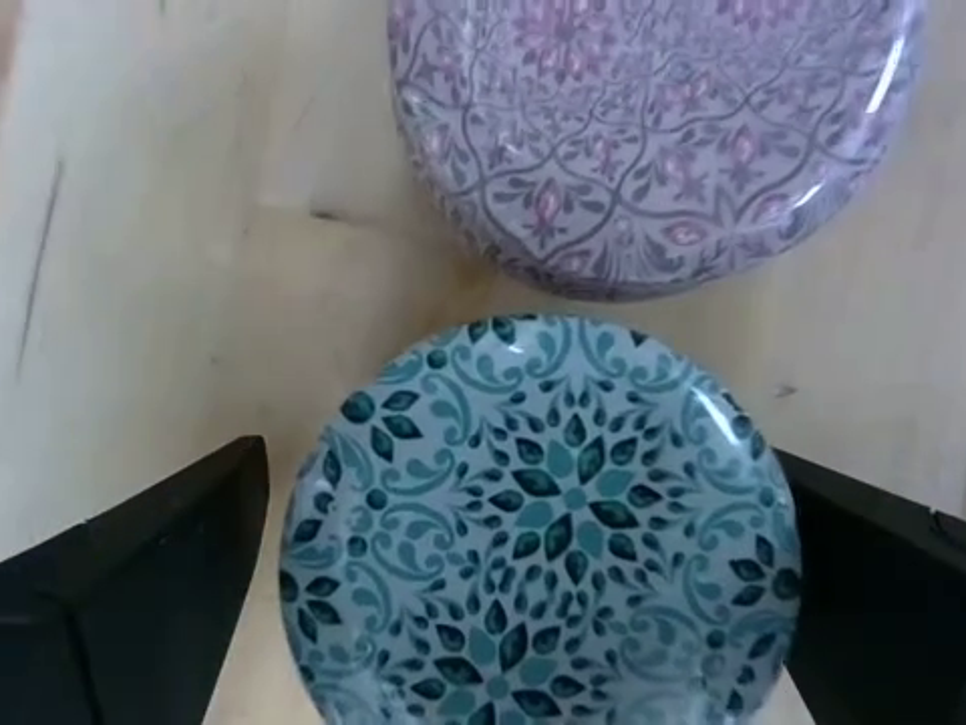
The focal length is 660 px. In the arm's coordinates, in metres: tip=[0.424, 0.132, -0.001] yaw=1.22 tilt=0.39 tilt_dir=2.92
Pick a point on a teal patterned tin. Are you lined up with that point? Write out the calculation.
Teal patterned tin: at (534, 524)
Going straight down, the gripper lands at: (507, 470)
Gap right in the image: about 0.001 m
Gap up in the image: about -0.001 m
Image right, in the arm's axes = (cos(yaw), sin(yaw)) = (cos(1.22), sin(1.22)) = (0.344, 0.939)
Image up, in the arm's axes = (-sin(yaw), cos(yaw)) = (-0.939, 0.344)
Move = gap right * image right + gap up * image up = 0.001 * (0.344, 0.939) + (-0.001) * (-0.939, 0.344) = (0.001, 0.001) m
Target = tip + move = (0.424, 0.132) + (0.001, 0.001) = (0.425, 0.133) m
Distance to move = sqrt(0.001^2 + 0.001^2) = 0.001 m
Lined up (within 0.02 m)? 0.001 < 0.02, so yes
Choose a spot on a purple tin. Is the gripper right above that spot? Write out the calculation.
Purple tin: at (657, 131)
Going straight down, the gripper lands at: (507, 470)
Gap right in the image: about 0.014 m
Gap up in the image: about 0.042 m
Image right, in the arm's axes = (cos(yaw), sin(yaw)) = (cos(1.22), sin(1.22)) = (0.344, 0.939)
Image up, in the arm's axes = (-sin(yaw), cos(yaw)) = (-0.939, 0.344)
Move = gap right * image right + gap up * image up = 0.014 * (0.344, 0.939) + 0.042 * (-0.939, 0.344) = (-0.035, 0.028) m
Target = tip + move = (0.424, 0.132) + (-0.035, 0.028) = (0.389, 0.160) m
Distance to move = sqrt((-0.035)^2 + 0.028^2) = 0.045 m
Lined up (within 0.02 m)? 0.045 >= 0.02, so no
